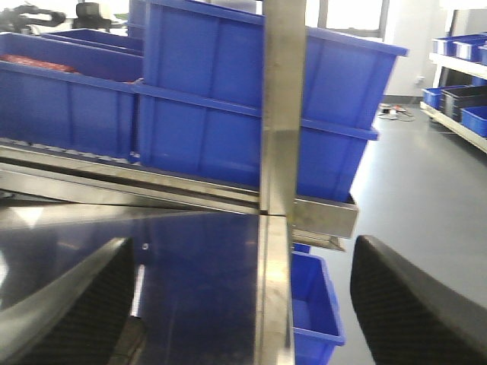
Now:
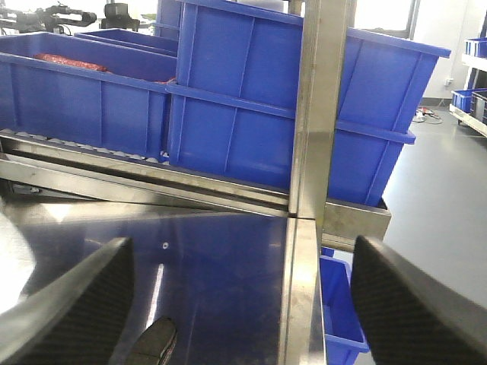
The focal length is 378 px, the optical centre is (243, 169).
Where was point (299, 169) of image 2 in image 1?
[268, 167]
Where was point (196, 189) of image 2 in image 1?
[167, 189]
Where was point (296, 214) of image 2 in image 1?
[267, 211]
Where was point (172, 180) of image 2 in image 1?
[143, 180]
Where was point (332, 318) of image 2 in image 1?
[310, 313]
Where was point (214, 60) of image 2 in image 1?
[181, 60]
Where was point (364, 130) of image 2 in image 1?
[330, 127]
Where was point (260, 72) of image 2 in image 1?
[228, 72]
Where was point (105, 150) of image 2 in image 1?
[74, 151]
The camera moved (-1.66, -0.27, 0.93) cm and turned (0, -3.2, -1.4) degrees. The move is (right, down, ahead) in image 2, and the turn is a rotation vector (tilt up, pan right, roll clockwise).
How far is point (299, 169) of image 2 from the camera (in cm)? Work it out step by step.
In image 1: (268, 167)
Lens distortion: small
With the camera's turn undone = (268, 167) rotated by (0, 3.2, 1.4) degrees = (289, 168)
Shift in x = 289 - 299 = -10 px
Pixels from centre = 289 - 243 = 46 px
Depth = (focal length * move right - pixels from centre * move ahead) / shift = (378 * (-1.66) - 46 * 0.93) / (-10) = (-627.48 - 42.78) / (-10) = -670.26 / (-10) = 67.0 cm
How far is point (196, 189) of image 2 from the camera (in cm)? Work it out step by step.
In image 1: (167, 189)
Lens distortion: small
With the camera's turn undone = (167, 189) rotated by (0, 3.2, 1.4) degrees = (188, 187)
Shift in x = 188 - 196 = -8 px, too small to triangulate
Depth by eye: about 75.1 cm
